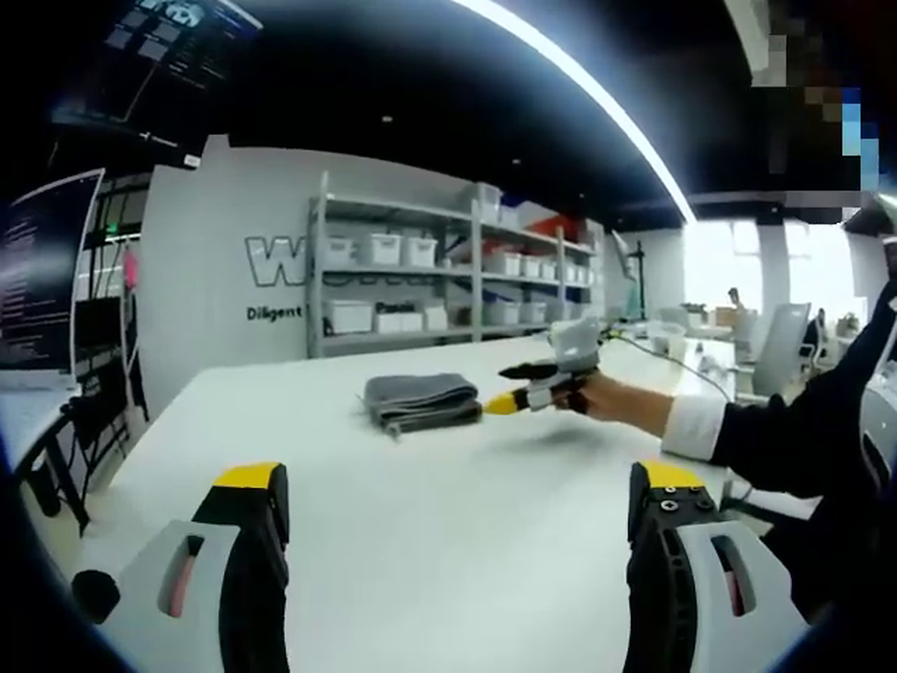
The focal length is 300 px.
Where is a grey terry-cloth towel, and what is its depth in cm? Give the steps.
Pixel: (402, 403)
Opposite edges: (366, 405), (477, 402)
Size in the image = √((477 − 366)² + (405 − 402)²) = 111 px
True size ≈ 18.0 cm
Distance from the camera = focal length × true size / size in the image = 300 × 18.0 / 111 = 48.6 cm
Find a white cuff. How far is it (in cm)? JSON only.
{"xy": [695, 414], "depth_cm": 28.2}
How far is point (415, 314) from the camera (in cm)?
282.3
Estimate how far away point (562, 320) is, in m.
3.81
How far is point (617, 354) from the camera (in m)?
1.10
